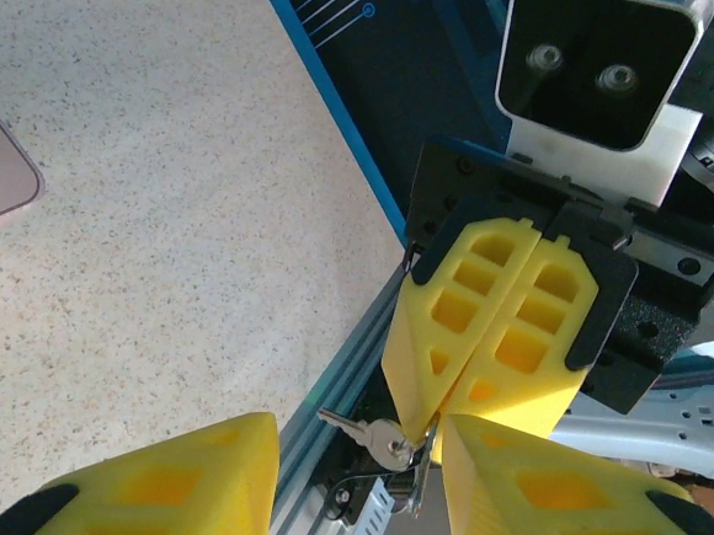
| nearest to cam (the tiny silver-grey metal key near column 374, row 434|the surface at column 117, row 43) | The surface at column 117, row 43 |
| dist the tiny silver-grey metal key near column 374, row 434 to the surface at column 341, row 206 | 28.2 centimetres |
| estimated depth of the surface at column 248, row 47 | 54.9 centimetres |
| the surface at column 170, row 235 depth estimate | 40.2 centimetres |
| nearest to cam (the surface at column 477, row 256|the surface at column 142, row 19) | The surface at column 477, row 256 |
